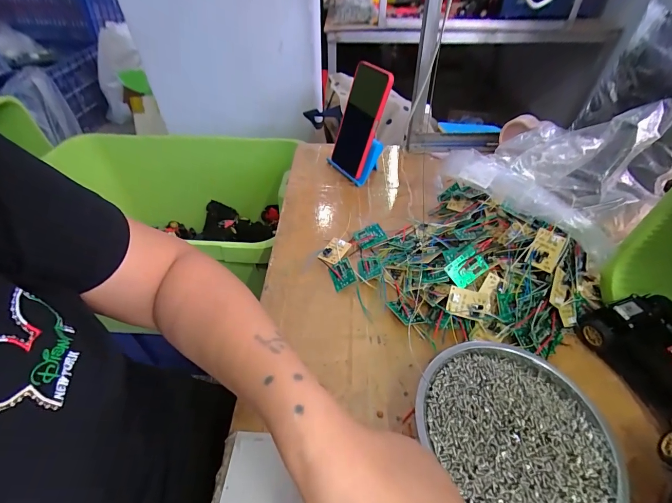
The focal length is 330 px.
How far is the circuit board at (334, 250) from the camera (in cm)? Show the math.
Opposite edges: (345, 240), (325, 263)
Physical size ≈ 4.0 cm
Apparent size = sqrt((345 - 325)^2 + (263 - 240)^2) = 30 px
Depth = focal length * physical size / apparent size = 330 * 4.0 / 30 = 44.0 cm
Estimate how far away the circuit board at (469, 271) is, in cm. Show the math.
Opposite edges: (451, 280), (482, 256)
Physical size ≈ 4.3 cm
Apparent size = sqrt((482 - 451)^2 + (280 - 256)^2) = 39 px
Depth = focal length * physical size / apparent size = 330 * 4.3 / 39 = 36.4 cm
